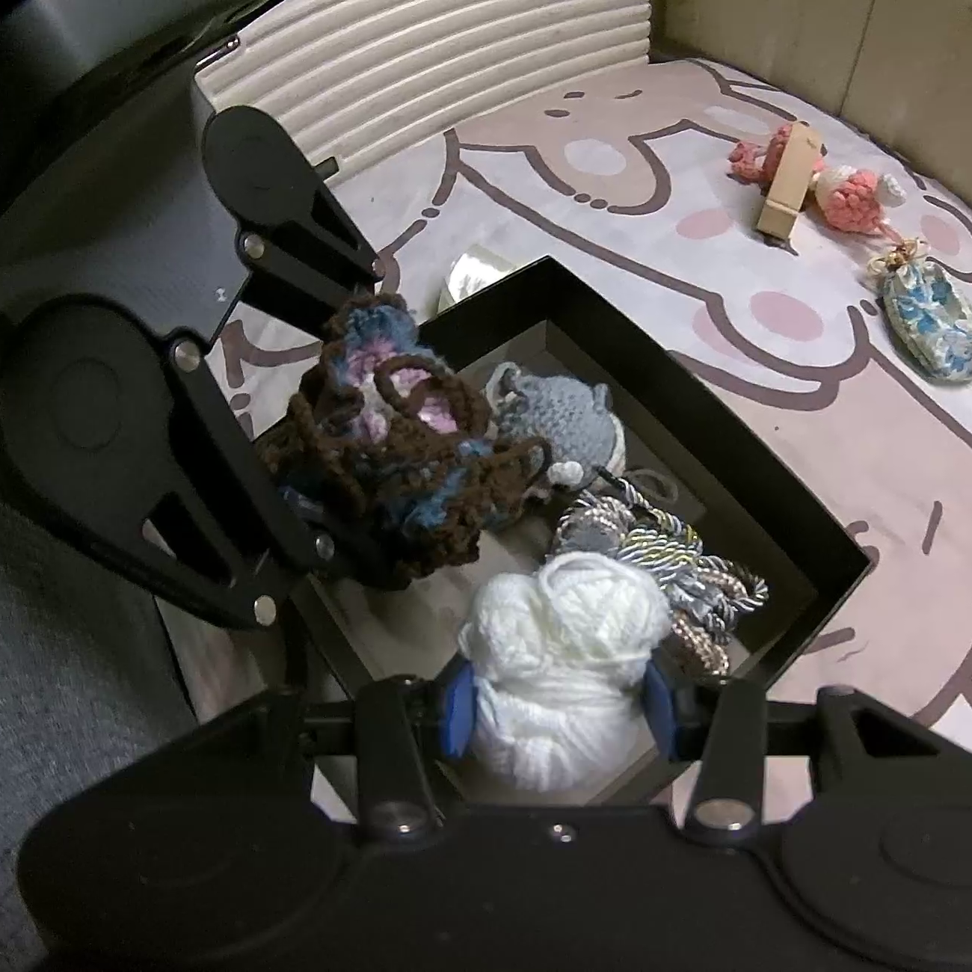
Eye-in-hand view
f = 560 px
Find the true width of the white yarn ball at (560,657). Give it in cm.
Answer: 4.5 cm
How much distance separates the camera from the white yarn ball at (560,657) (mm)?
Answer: 129 mm
